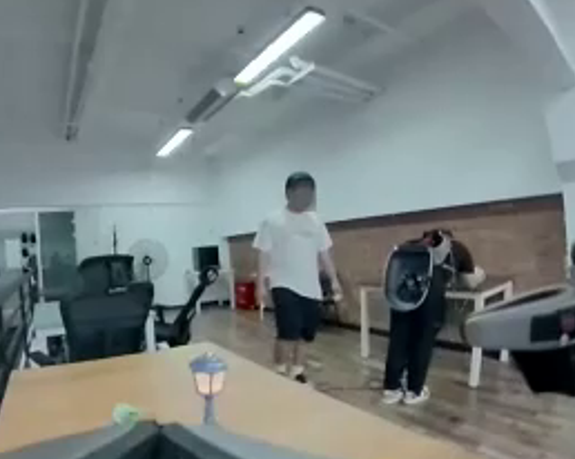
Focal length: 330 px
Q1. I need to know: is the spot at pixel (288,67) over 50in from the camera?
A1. Yes

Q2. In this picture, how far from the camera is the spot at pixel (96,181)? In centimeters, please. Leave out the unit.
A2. 484

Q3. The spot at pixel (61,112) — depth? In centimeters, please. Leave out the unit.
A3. 399

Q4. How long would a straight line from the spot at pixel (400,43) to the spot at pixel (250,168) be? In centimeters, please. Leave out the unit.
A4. 296

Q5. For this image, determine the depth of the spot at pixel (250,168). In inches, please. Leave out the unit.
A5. 226

